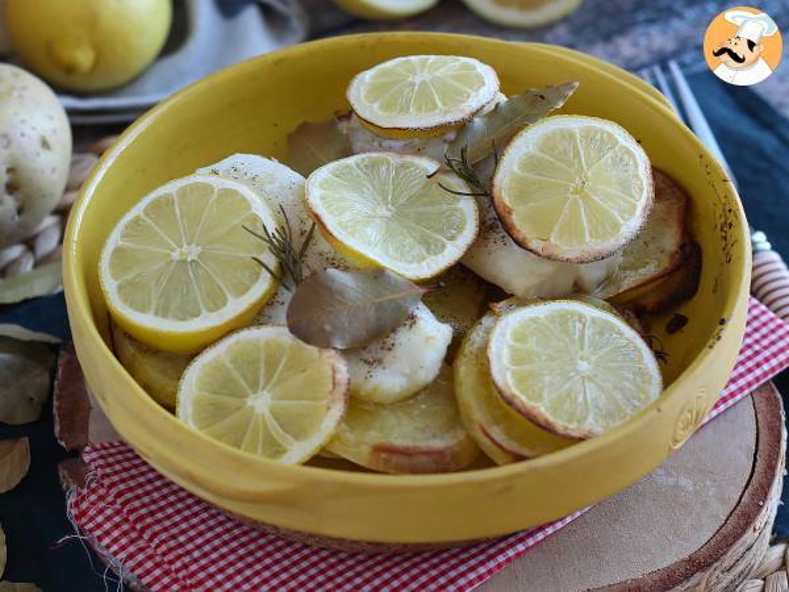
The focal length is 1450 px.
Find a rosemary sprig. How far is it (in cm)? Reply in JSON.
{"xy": [284, 251], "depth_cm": 51.1}
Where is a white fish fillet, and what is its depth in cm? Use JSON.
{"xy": [400, 359], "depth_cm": 49.0}
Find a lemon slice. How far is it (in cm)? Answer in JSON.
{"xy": [188, 263], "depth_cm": 50.9}
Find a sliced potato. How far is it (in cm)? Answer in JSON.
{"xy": [406, 433], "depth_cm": 48.6}
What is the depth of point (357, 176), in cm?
52.6
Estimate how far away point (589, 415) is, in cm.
47.2
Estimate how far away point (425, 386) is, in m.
0.499
